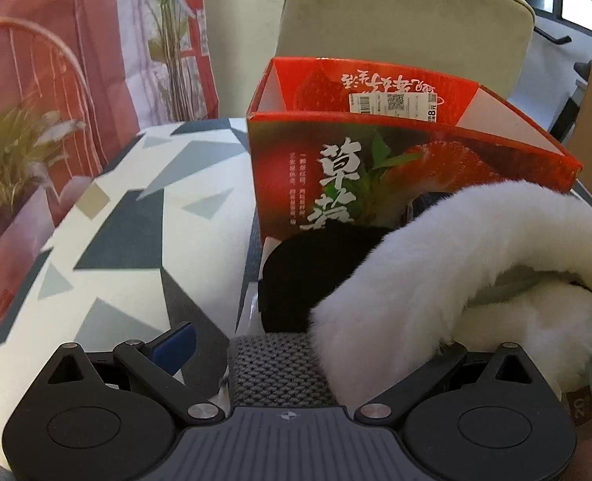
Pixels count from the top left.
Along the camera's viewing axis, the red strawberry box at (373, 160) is 0.19 metres out.
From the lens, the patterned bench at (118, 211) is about 0.31 metres away.
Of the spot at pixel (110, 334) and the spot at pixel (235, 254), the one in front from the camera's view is the spot at pixel (110, 334).
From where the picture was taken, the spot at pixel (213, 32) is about 1.24 metres away.
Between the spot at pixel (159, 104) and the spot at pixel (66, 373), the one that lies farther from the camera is the spot at pixel (159, 104).
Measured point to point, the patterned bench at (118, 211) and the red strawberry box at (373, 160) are 0.30 metres apart.
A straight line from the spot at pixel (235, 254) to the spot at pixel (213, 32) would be 1.55 metres long.
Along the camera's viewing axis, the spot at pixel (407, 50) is 0.36 metres out.
